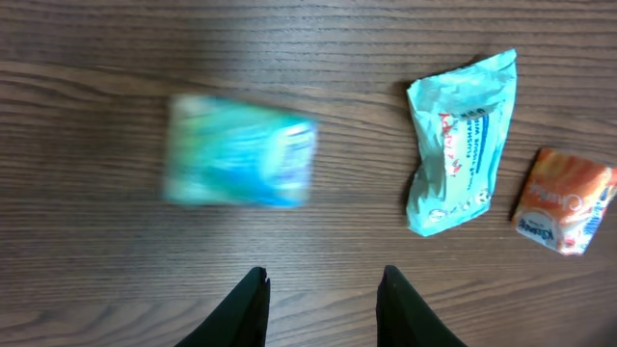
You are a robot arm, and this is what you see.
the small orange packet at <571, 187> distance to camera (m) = 0.24
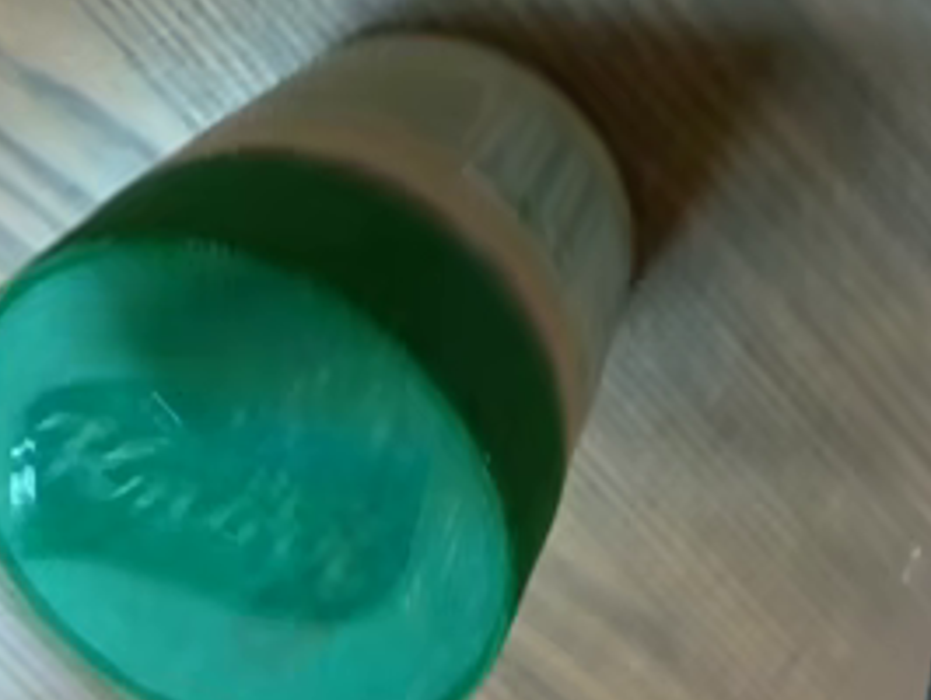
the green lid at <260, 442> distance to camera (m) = 0.11
